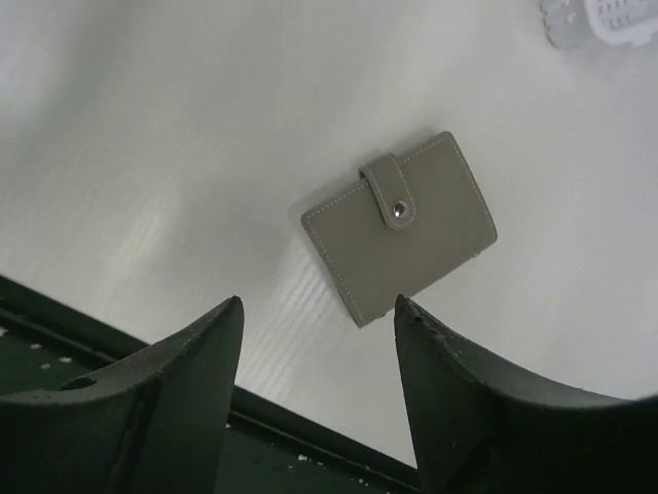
<question>Is the target, the card holder at column 414, row 218, left or right of where the fingers are? Use a full sentence.</question>
<answer>In this image, the card holder at column 414, row 218 sits on the gripper's right.</answer>
<question>Looking at the image, how far left or right of the fingertips is the white slotted plastic basket at column 572, row 28? Roughly is fine. Use a full sentence.</question>
<answer>The side offset from the fingertips to the white slotted plastic basket at column 572, row 28 works out to 153 millimetres to the right.</answer>
<question>Given the gripper's current pointing direction, how far ahead of the fingertips is the white slotted plastic basket at column 572, row 28? Roughly is fine. Use a full sentence.</question>
<answer>Ignoring sideways offset, the white slotted plastic basket at column 572, row 28 is ahead of the fingertips along the tool axis by 179 millimetres.</answer>
<question>How far is it, along the gripper's heading, from the fingertips to the card holder at column 414, row 218? Roughly is fine. Use a full sentence.</question>
<answer>Projected onto the approach axis, the distance from the fingertips to the card holder at column 414, row 218 comes to 84 millimetres.</answer>
